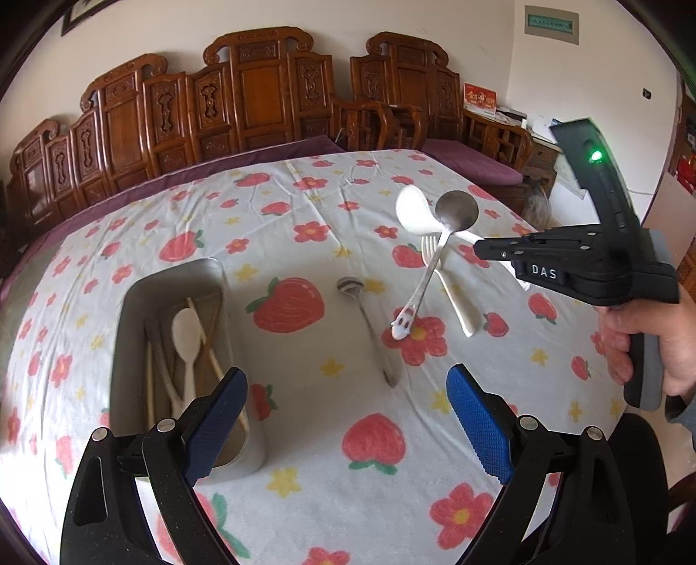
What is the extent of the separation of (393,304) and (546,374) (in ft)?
0.643

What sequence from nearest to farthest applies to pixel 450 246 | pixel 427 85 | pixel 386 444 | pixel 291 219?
pixel 386 444, pixel 450 246, pixel 291 219, pixel 427 85

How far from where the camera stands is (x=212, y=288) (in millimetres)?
277

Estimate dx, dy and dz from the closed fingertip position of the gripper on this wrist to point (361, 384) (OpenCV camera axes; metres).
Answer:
(0.012, 0.042, 0.094)

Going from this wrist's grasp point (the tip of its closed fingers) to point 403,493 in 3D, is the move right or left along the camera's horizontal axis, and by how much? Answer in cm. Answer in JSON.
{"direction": "right", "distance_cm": 4.2}

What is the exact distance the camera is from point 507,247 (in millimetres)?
184

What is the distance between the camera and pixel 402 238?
37.4cm

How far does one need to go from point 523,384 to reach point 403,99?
4.833 ft

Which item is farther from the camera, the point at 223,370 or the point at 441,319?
the point at 441,319

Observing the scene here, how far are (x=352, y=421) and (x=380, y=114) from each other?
0.834 meters

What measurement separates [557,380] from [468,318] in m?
0.132

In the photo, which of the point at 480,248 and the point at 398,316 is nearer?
the point at 480,248

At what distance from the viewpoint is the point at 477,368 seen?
0.234m

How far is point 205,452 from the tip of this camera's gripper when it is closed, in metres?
0.080

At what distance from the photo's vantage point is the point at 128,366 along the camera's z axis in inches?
7.22

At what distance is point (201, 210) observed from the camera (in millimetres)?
433

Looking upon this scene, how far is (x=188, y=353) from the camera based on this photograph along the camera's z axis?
0.223 meters

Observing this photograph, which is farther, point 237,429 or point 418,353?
point 418,353

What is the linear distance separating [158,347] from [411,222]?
11.72 inches

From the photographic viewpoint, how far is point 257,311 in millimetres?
276

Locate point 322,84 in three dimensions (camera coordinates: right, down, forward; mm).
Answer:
(-121, -1019, 986)

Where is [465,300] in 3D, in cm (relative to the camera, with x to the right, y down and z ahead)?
(14.0, 0.5, 29.7)

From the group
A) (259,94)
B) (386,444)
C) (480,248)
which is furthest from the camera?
(259,94)

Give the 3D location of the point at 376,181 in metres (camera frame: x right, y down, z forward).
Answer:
(0.059, -0.236, 0.515)

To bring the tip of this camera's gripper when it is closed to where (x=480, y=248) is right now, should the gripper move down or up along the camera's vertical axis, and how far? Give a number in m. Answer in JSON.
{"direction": "up", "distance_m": 0.077}

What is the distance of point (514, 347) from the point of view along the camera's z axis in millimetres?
250

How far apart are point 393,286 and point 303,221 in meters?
0.183
